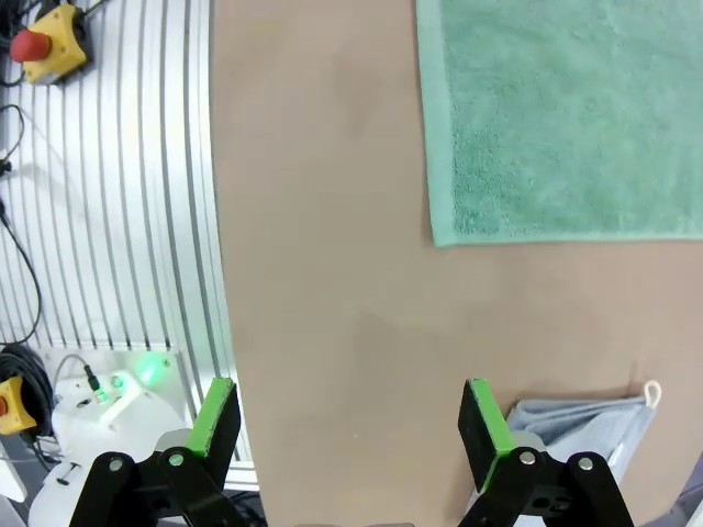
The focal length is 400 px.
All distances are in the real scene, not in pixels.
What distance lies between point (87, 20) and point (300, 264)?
0.435 m

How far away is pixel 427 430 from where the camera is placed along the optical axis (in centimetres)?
32.3

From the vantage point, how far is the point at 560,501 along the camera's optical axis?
0.083 m

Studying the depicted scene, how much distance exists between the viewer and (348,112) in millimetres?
258

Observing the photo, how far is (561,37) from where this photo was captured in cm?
24.0

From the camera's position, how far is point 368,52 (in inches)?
9.74

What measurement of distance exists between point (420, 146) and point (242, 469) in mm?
480

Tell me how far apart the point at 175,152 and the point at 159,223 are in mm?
83

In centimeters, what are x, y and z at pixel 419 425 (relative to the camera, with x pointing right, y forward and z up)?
(5.6, 32.1, -13.1)

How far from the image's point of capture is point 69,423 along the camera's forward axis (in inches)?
14.76

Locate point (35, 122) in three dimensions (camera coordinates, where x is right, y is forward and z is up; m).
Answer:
(-0.418, 0.374, 0.198)

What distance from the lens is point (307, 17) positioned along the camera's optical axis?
0.786 ft

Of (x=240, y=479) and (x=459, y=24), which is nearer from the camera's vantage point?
(x=459, y=24)

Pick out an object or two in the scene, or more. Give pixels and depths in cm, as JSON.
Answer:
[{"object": "green towel", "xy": [571, 109], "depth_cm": 25.5}]

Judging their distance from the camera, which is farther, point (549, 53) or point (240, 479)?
point (240, 479)

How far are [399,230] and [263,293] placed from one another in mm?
110

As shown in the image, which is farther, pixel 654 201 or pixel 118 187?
pixel 118 187

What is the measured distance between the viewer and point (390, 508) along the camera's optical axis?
0.349 metres
